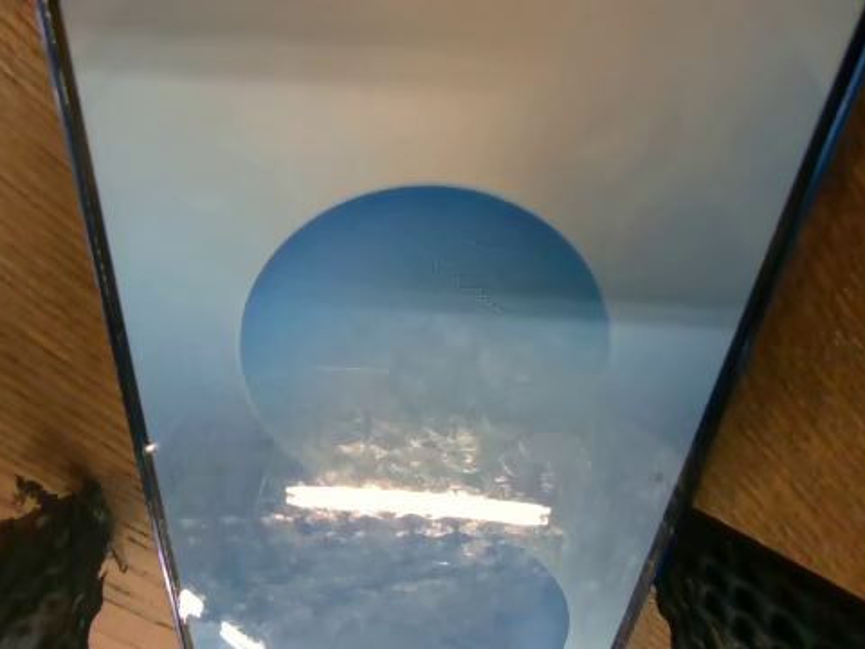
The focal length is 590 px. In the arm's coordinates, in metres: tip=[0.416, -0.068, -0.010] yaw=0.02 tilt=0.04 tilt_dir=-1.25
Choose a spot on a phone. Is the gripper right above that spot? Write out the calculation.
Phone: pixel (444, 204)
Going straight down, the gripper lands at: (384, 533)
Gap right in the picture ≈ 0.007 m
Gap up in the picture ≈ 0.055 m
Picture right, in the arm's axes = (cos(yaw), sin(yaw)) = (cos(0.02), sin(0.02)) = (1.000, 0.020)
Picture up, in the arm's axes = (-sin(yaw), cos(yaw)) = (-0.020, 1.000)
Move = gap right * picture right + gap up * picture up = 0.007 * (1.000, 0.020) + 0.055 * (-0.020, 1.000) = (0.006, 0.055) m
Goal = tip + move = (0.416, -0.068) + (0.006, 0.055) = (0.422, -0.013) m
Length of the move = sqrt(0.006^2 + 0.055^2) = 0.055 m
Lined up (within 0.02 m)? 0.055 >= 0.02, so no
